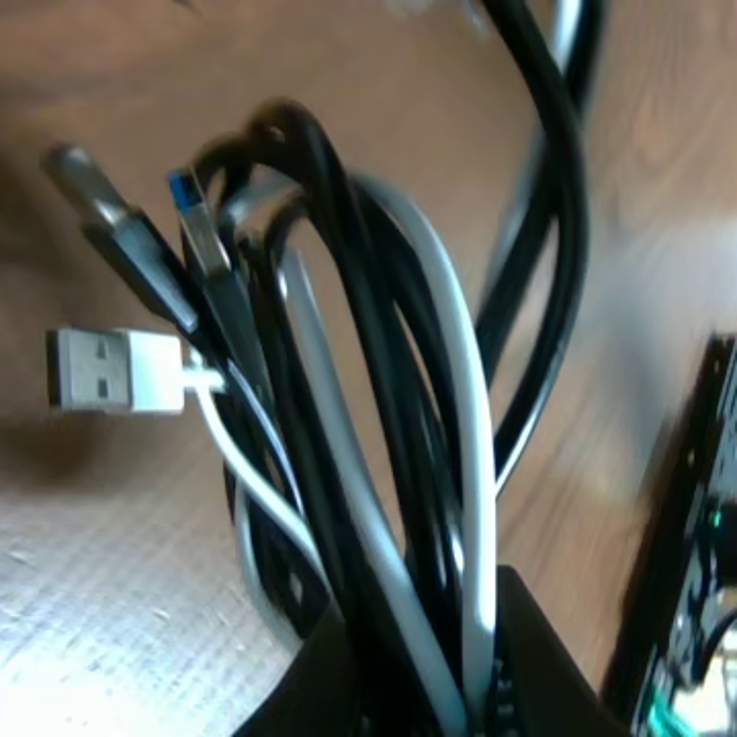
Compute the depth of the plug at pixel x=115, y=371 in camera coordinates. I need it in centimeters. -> around 12.5 centimeters
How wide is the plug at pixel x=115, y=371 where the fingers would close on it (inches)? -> around 0.6 inches
